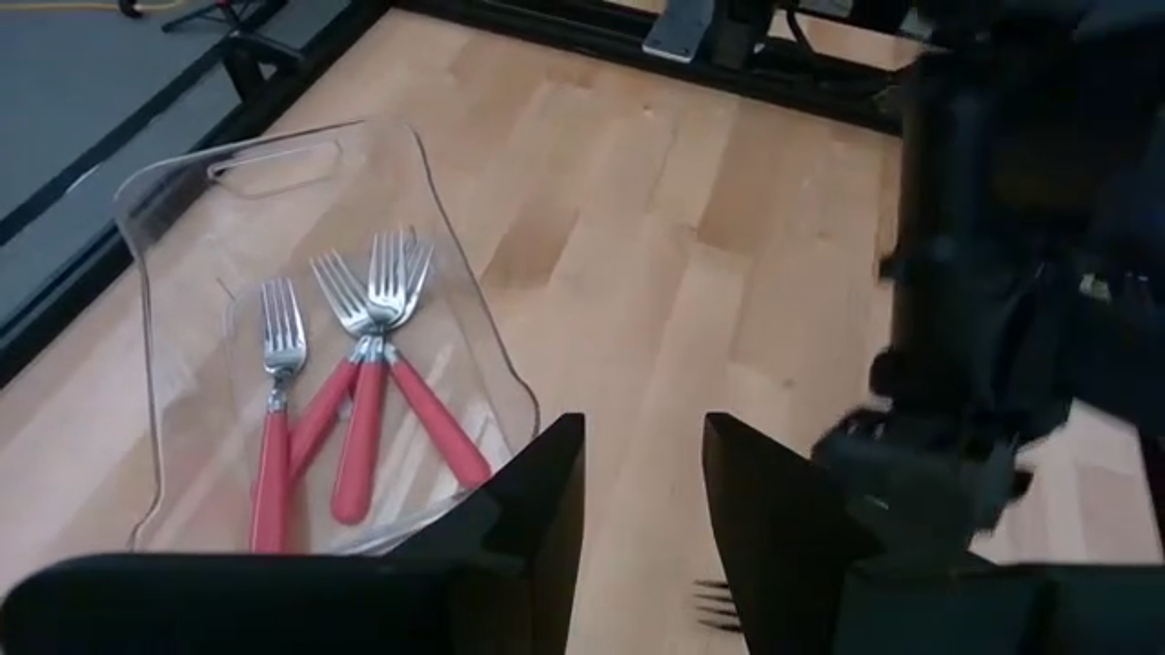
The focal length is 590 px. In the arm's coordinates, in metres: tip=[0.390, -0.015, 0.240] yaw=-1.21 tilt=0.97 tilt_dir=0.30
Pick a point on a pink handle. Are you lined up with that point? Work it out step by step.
Pink handle: at (268, 521)
Going straight down, the gripper lands at: (570, 638)
Gap right in the image ≈ -0.165 m
Gap up in the image ≈ 0.053 m
Image right, in the arm's axes = (cos(yaw), sin(yaw)) = (cos(-1.21), sin(-1.21)) = (0.353, -0.936)
Image up, in the arm's axes = (-sin(yaw), cos(yaw)) = (0.936, 0.353)
Move = gap right × image right + gap up × image up = -0.165 × (0.353, -0.936) + 0.053 × (0.936, 0.353) = (-0.009, 0.173) m
New position = tip + move = (0.390, -0.015) + (-0.009, 0.173) = (0.381, 0.158) m
Distance to move = √((-0.009)² + 0.173²) = 0.173 m
Lined up (within 0.02 m)? 0.173 ≥ 0.02, so no
